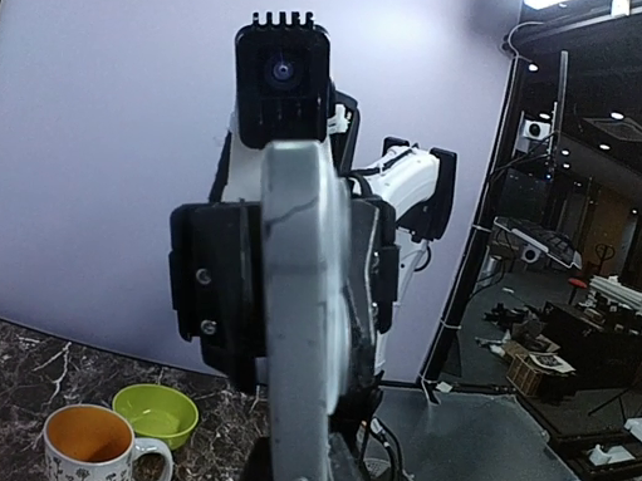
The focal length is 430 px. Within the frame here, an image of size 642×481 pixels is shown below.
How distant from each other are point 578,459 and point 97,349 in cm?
93.2

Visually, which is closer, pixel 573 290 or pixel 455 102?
pixel 455 102

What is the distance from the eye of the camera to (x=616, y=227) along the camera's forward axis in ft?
13.450

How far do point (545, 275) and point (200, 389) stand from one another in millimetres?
4691

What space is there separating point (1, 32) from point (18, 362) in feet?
1.953

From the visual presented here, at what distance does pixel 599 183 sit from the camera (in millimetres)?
4089

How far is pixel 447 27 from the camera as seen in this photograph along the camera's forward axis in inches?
28.11

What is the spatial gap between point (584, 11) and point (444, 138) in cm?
34.6

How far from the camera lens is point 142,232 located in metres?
0.708

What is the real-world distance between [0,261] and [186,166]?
16.78 inches

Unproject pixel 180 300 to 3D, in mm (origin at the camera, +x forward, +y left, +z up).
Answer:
(185, 63, -27)

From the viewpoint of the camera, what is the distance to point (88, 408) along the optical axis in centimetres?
36.6

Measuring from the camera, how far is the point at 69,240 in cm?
68.7

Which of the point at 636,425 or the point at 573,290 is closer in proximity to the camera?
the point at 636,425

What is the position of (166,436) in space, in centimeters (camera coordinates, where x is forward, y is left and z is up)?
(50.4, 19.9, -26.1)

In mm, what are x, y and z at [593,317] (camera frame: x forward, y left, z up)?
(3344, -2476, -706)

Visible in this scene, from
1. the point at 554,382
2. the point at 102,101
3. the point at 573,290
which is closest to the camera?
the point at 102,101

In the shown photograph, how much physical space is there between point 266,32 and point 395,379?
83.6 centimetres

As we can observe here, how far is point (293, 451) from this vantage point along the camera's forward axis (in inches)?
2.67

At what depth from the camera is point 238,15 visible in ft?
2.138

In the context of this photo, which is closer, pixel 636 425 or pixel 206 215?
pixel 206 215

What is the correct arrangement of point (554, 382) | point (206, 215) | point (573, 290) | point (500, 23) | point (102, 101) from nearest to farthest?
point (206, 215), point (102, 101), point (500, 23), point (554, 382), point (573, 290)

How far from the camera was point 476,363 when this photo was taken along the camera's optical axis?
10.409ft
